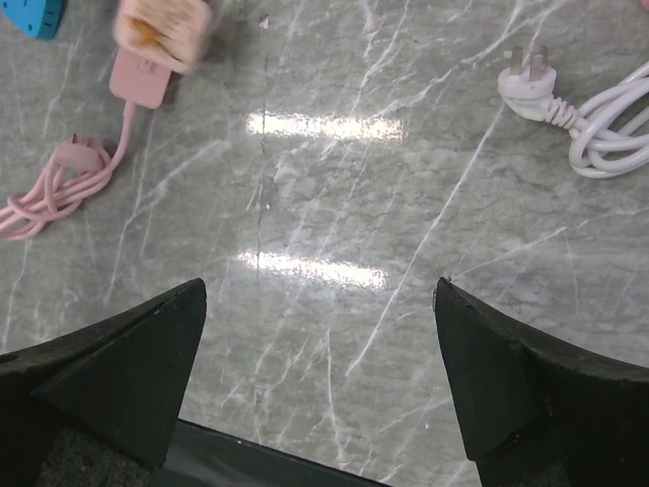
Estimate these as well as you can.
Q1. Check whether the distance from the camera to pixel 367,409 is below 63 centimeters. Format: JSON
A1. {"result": true}

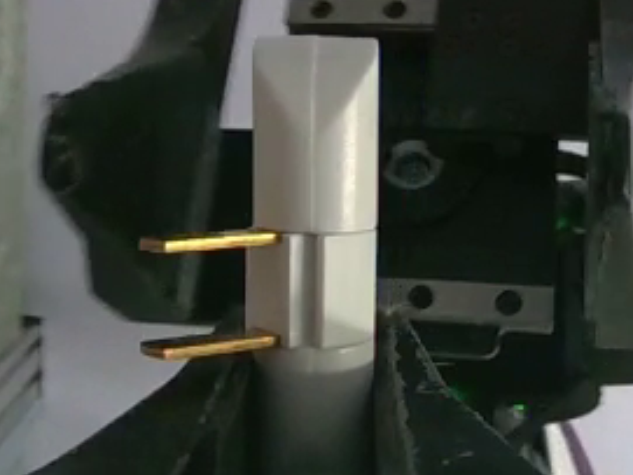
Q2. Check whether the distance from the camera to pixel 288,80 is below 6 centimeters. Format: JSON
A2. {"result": false}

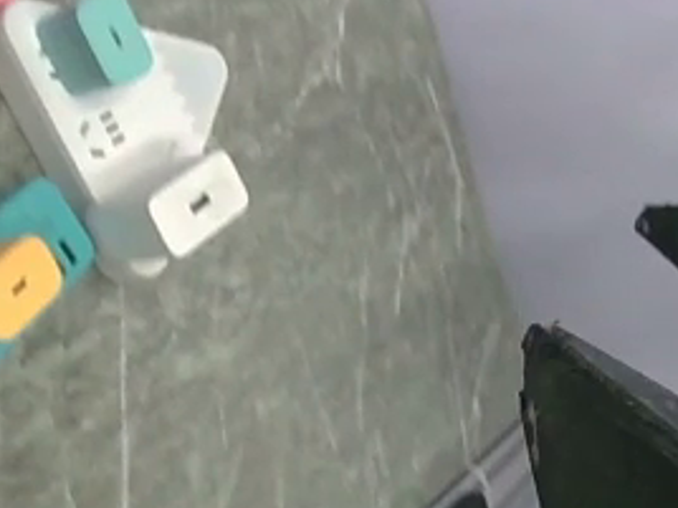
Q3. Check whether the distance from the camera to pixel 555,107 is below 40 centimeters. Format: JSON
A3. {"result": false}

